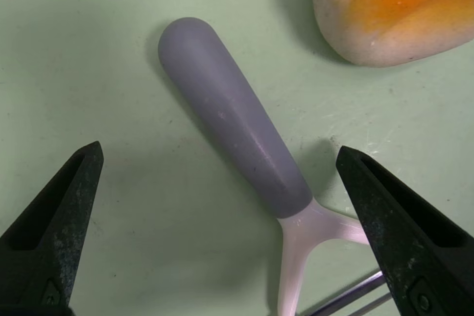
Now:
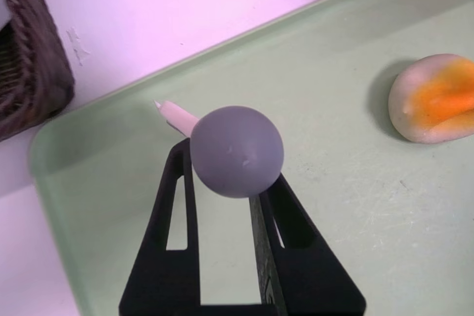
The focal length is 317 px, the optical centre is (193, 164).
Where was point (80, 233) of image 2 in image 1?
out of view
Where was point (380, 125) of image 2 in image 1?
[299, 34]
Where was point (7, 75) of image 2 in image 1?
out of view
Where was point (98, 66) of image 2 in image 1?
out of view
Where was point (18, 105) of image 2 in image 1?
out of view
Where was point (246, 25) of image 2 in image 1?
out of view
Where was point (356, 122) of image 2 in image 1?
[256, 29]
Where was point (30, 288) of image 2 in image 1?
out of view
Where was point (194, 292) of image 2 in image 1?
on the gripper
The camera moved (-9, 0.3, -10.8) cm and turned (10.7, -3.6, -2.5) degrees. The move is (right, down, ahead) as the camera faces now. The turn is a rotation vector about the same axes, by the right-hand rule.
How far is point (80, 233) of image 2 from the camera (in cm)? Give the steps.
In image 1: out of view, so can't triangulate
Depth by eye ≈ 26.7 cm
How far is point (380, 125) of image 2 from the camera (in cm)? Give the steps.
In image 1: (299, 34)
Lens distortion: small
Corrected for the turn = (299, 34) rotated by (-10.7, 3.6, 2.5) degrees = (319, 102)
Parallax in x = 319 - 380 = -61 px
Pixels from centre = 319 - 193 = 126 px
Depth = (focal length * move right - pixels from centre * move ahead) / parallax = (317 * (-9) - 126 * (-10.8)) / (-61) = (-2853 - (-1360.8)) / (-61) = -1492.2 / (-61) = 24.5 cm
